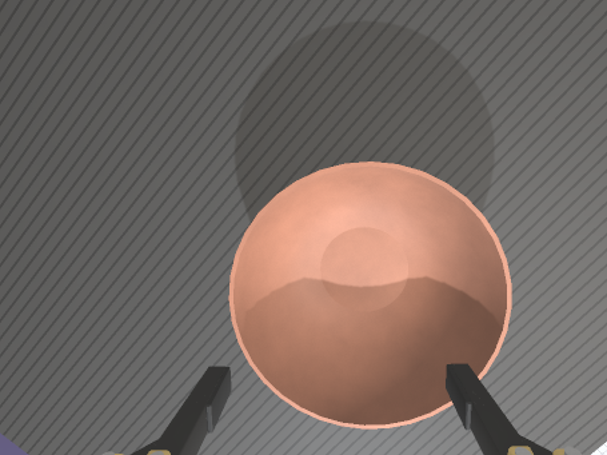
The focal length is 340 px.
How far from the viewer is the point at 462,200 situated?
206 mm

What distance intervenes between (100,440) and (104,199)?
0.806 feet

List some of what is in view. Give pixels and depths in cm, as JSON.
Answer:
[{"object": "bowl", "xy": [368, 294], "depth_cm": 29.9}]

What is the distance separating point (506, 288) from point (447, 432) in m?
0.186

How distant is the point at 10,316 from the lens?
1.185 feet

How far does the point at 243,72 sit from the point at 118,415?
34.9cm

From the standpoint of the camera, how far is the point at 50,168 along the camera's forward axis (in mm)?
323

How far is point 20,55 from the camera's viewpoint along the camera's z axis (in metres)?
0.305

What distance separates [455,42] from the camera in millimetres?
249

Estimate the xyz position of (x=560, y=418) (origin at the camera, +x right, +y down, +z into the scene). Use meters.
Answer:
(0.240, 0.175, 0.301)

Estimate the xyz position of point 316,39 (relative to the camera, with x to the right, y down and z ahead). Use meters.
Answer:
(0.013, -0.152, 0.265)

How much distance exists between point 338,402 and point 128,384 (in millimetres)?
215

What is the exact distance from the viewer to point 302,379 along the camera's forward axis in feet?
0.893

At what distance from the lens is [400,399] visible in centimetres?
26.0

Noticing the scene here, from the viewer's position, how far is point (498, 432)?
4.42 inches
